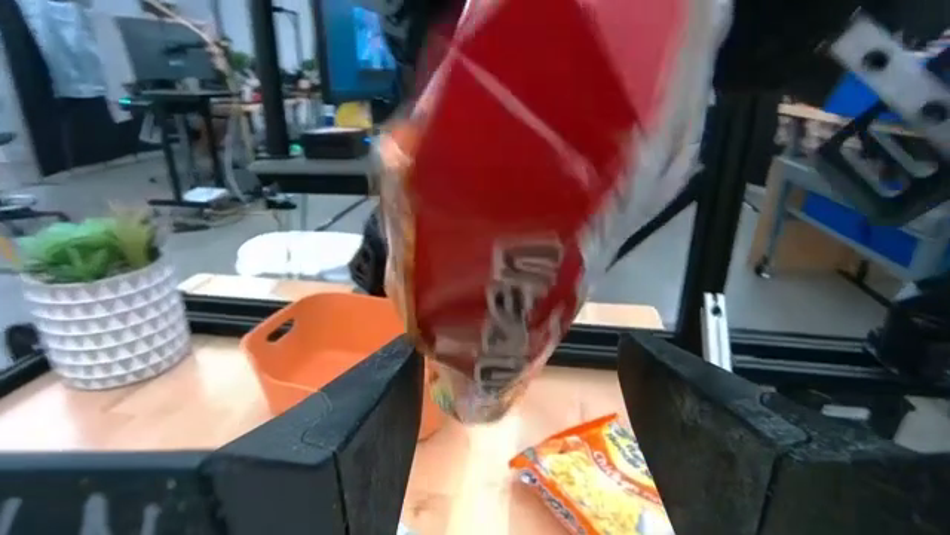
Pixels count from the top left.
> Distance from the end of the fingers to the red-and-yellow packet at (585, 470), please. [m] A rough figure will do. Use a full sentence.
Distance from the claw tips to the red-and-yellow packet at (585, 470) is estimated at 0.31 metres.
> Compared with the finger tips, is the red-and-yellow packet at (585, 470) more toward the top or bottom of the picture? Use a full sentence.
The red-and-yellow packet at (585, 470) is closer to the bottom edge than the finger tips.
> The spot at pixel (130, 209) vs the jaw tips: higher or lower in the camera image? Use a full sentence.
The spot at pixel (130, 209) is higher in the camera image.
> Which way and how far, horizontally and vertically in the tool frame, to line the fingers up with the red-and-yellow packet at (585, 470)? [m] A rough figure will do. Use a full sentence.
It's 0.07 metres to the right and 0.22 metres down in the gripper's frame.
